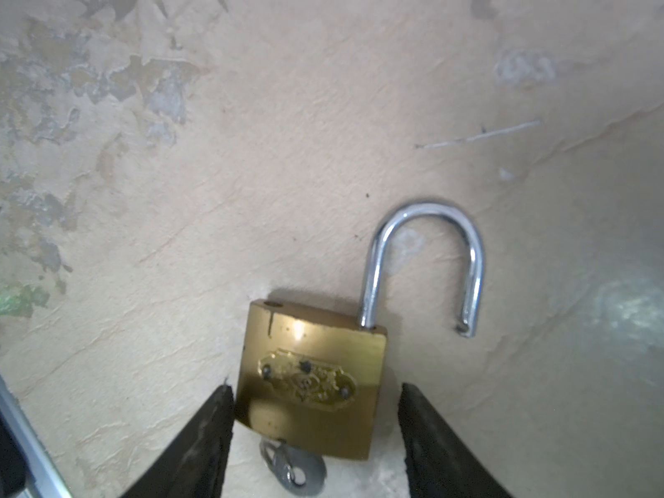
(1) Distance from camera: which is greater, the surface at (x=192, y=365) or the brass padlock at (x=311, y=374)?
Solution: It would be the surface at (x=192, y=365).
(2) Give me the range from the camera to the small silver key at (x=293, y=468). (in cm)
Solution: Estimated at 10.0cm.
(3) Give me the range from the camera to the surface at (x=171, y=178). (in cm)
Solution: About 11.4cm.
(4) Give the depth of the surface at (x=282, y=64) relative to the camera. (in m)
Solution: Close to 0.108m.
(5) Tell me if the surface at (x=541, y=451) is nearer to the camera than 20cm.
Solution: yes
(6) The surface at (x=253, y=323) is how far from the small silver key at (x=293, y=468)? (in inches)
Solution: Estimated: 2.0in.
